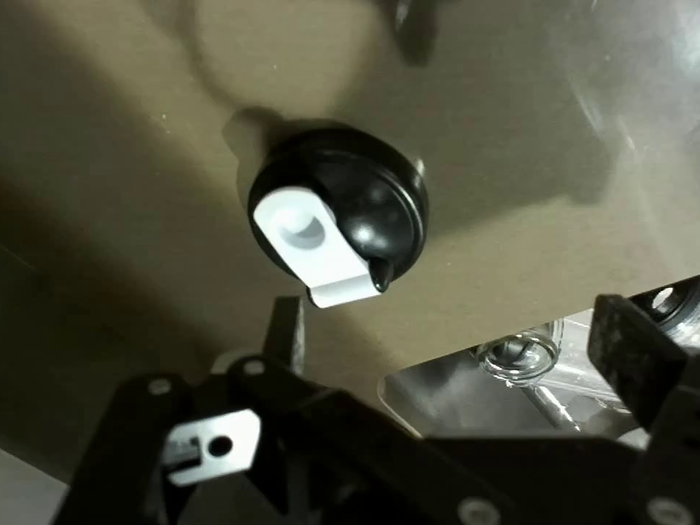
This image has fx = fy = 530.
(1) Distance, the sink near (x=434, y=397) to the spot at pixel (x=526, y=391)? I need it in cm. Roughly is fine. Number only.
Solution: 21
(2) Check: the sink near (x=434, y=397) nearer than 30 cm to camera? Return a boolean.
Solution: False
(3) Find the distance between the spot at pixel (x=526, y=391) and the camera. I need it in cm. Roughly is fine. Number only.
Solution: 66
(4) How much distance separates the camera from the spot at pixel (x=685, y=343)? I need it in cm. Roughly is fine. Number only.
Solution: 43
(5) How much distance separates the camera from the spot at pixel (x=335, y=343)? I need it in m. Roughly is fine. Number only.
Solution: 0.38
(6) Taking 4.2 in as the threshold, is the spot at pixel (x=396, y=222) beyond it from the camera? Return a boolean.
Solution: True
